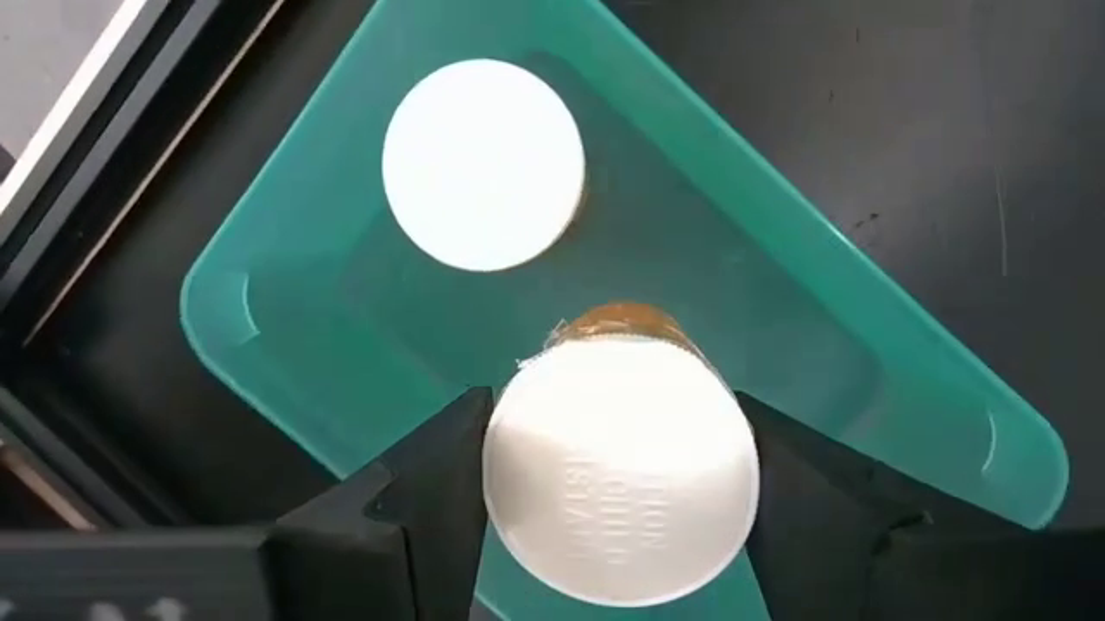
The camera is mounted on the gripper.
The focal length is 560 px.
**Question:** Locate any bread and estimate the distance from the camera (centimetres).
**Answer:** I don't see any bread in this image.

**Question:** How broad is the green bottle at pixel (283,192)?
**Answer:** No green bottle in view, so I can't say.

**Question:** Before the grasp: does the amber medicine bottle at pixel (620,480) fit within a 2 cm grip aperture? Yes or no?
**Answer:** No.

